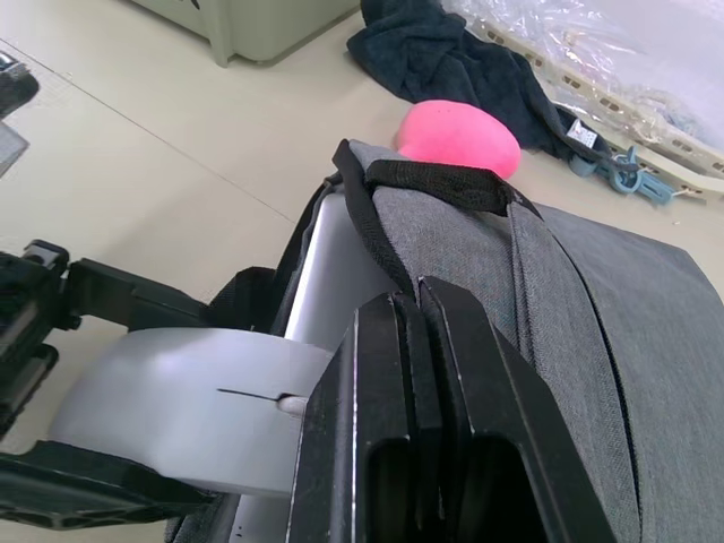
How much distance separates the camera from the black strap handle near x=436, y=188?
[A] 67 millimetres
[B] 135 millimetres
B
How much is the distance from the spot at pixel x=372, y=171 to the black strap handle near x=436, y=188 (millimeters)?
20 millimetres
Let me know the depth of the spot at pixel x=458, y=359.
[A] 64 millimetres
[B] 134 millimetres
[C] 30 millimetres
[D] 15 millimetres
A
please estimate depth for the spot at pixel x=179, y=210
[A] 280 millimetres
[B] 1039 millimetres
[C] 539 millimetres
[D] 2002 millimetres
A
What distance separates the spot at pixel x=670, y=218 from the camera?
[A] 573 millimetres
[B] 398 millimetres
B
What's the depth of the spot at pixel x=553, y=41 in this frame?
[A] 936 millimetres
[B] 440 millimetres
B
